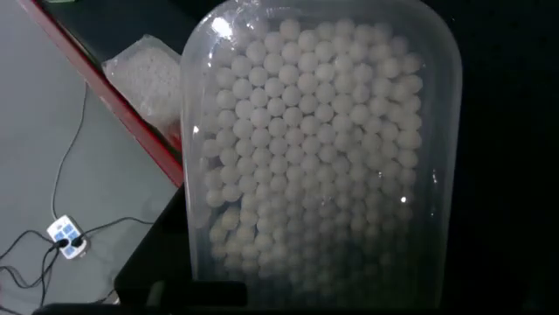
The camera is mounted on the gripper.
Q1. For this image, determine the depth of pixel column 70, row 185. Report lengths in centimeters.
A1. Approximately 125.8 cm.

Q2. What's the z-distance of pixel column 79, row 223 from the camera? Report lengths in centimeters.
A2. Approximately 120.1 cm.

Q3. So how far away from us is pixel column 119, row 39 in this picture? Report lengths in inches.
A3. Approximately 16.1 in.

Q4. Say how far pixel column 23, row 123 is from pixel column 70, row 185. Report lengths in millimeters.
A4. Approximately 427 mm.

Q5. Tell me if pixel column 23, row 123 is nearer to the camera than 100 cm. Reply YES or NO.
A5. NO.

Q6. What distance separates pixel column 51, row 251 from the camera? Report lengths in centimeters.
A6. Approximately 115.5 cm.

